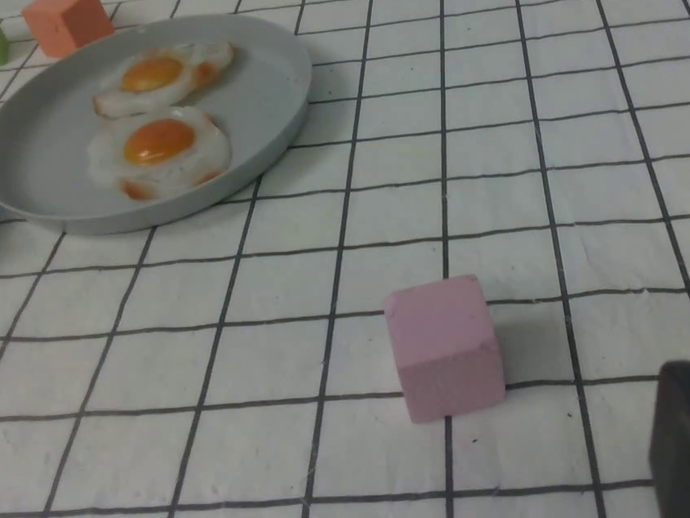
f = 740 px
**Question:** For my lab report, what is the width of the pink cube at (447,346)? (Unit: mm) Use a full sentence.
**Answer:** The pink cube at (447,346) is approximately 34mm in width.

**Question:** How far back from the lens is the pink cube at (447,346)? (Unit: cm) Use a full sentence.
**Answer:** The z-distance from the camera to the pink cube at (447,346) is 24.3cm.

